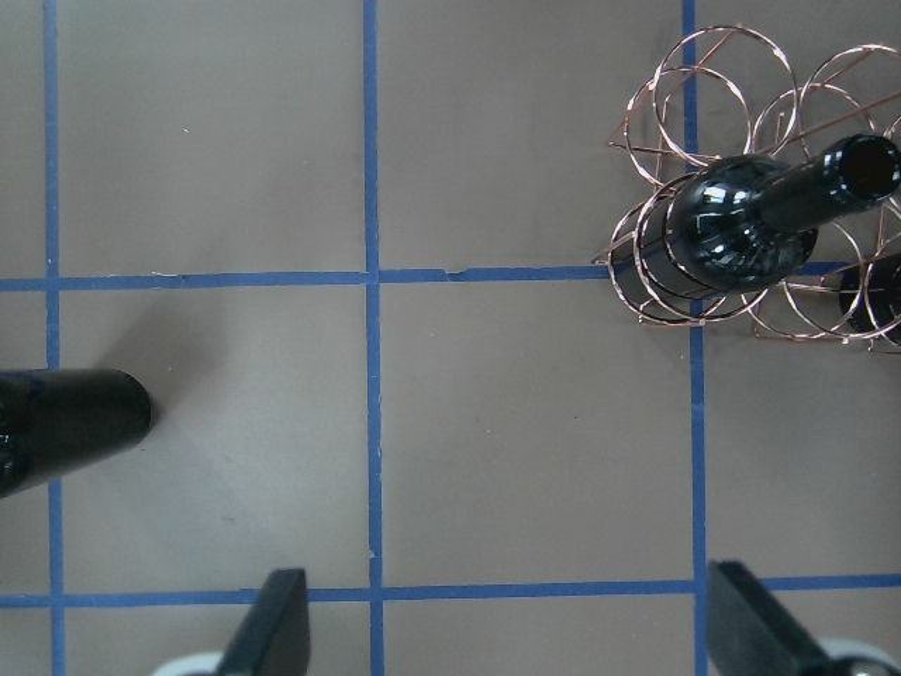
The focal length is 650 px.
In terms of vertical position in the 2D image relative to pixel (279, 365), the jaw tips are further down.
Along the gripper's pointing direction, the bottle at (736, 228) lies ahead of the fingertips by 165 mm.
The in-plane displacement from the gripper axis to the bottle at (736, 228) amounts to 125 mm to the right and 97 mm up.
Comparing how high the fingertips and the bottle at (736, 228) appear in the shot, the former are lower.
